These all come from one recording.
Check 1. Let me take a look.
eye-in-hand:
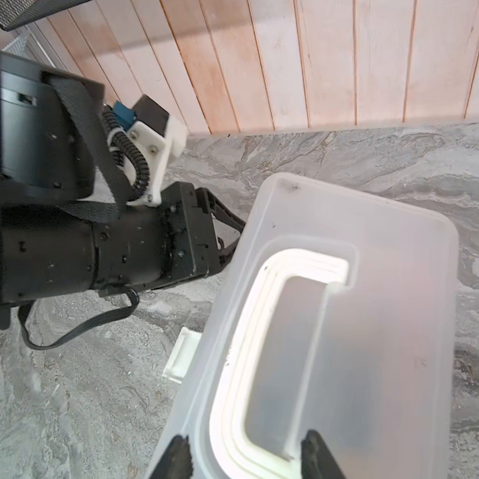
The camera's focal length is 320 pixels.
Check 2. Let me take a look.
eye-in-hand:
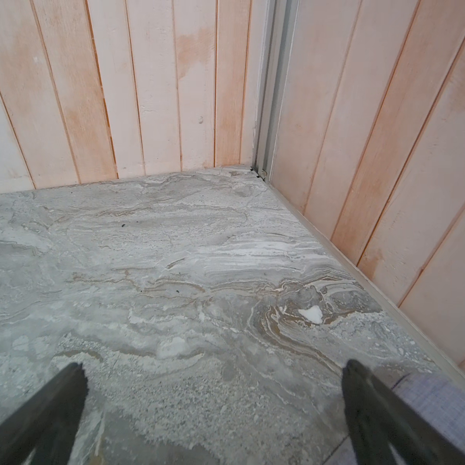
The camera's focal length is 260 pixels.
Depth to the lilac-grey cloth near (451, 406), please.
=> 6.1 in
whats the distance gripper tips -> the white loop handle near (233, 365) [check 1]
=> 1.6 in
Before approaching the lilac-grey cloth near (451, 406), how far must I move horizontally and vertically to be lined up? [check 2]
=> right by 5.7 in, down by 2.8 in
